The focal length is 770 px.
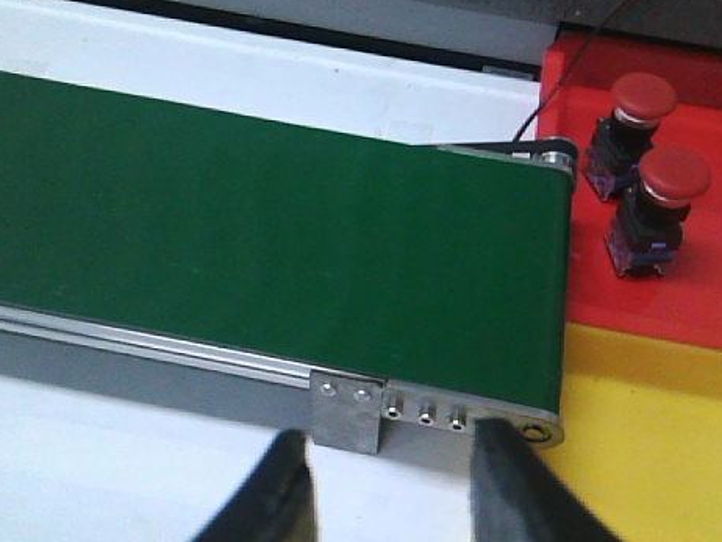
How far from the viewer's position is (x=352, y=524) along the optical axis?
0.368 m

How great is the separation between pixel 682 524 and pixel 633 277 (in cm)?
15.0

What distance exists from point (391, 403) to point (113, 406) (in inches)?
6.07

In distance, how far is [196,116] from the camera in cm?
43.2

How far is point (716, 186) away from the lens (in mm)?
513

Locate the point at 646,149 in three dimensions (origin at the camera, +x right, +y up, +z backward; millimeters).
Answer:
(176, 75, -471)

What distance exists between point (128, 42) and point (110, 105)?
17.0 cm

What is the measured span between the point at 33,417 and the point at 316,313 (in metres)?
0.159

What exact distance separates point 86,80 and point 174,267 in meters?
0.253

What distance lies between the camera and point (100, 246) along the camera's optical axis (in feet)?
1.231

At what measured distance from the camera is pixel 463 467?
1.267 feet

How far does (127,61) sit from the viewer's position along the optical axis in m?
0.570

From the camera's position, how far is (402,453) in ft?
1.282

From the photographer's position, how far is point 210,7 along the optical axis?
23.45 inches

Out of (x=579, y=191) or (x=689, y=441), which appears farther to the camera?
(x=579, y=191)

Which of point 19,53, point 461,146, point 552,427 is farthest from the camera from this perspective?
point 19,53

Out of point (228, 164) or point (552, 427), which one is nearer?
point (552, 427)

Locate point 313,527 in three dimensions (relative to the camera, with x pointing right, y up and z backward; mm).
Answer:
(-6, -34, -102)

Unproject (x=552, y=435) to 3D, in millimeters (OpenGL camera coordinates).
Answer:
(84, -72, -335)

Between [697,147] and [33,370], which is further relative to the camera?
[697,147]

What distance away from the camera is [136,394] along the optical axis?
1.333ft

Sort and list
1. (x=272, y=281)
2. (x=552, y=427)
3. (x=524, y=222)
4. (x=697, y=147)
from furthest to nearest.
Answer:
(x=697, y=147)
(x=524, y=222)
(x=272, y=281)
(x=552, y=427)

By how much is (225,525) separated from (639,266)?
40.8 centimetres
